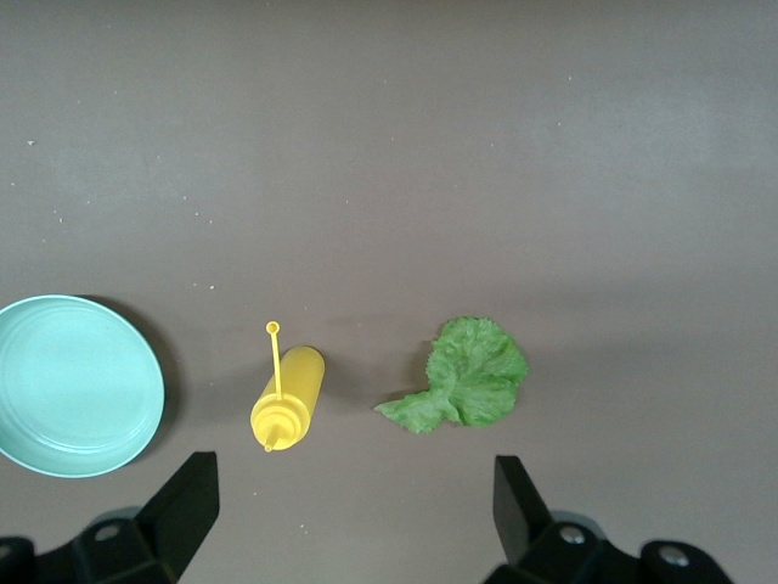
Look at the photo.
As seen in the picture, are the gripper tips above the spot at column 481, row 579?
yes
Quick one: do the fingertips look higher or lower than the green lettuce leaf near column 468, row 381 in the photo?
lower
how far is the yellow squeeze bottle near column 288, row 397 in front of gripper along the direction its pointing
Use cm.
approximately 21.2 centimeters
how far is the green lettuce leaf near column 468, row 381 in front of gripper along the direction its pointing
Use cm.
approximately 34.3 centimeters
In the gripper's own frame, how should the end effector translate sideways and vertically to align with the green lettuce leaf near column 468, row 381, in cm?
right 9.8 centimeters, down 7.6 centimeters
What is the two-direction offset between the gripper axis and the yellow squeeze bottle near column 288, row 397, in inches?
left 2.8 inches, down 1.9 inches
